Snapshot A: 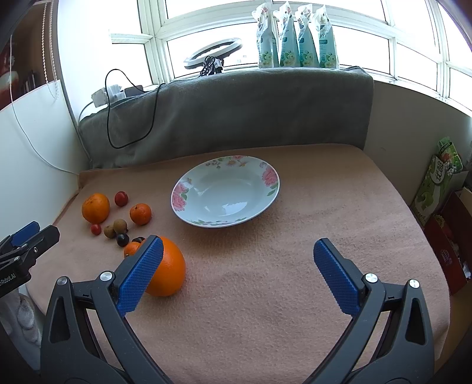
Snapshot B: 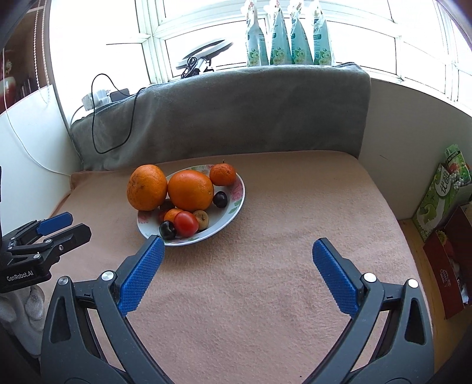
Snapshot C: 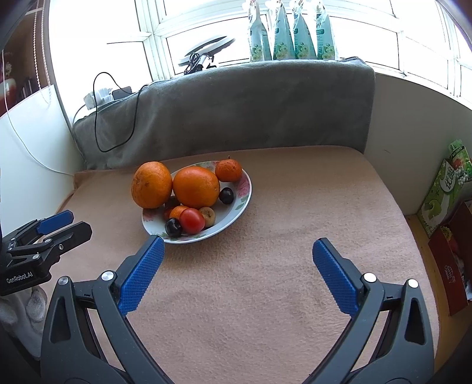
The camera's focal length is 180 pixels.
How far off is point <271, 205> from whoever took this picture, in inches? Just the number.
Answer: 10.3
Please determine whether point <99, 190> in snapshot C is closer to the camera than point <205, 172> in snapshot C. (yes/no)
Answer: No
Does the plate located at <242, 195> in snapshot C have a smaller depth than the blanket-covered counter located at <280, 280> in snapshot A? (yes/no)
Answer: No
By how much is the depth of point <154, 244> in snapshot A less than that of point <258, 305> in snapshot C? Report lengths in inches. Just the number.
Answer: 2.2
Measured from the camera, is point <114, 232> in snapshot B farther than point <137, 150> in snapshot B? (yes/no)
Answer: No
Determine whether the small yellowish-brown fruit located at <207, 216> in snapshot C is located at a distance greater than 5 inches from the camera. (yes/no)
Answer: Yes
